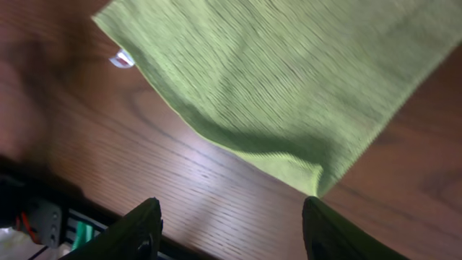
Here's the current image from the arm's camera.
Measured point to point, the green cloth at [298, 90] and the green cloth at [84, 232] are 0.322 m apart.
